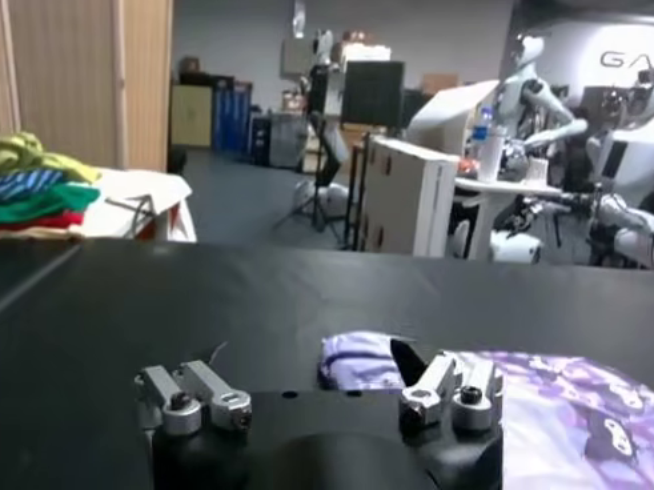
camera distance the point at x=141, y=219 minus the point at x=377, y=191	-1.04 m
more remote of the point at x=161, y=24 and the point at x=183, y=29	the point at x=183, y=29
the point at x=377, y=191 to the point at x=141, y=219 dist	1.21 m
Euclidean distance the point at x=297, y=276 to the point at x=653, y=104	2.00 m
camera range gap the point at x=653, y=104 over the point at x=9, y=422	1.60 m
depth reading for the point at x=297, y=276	0.64 m
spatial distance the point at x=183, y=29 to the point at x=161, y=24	4.43 m
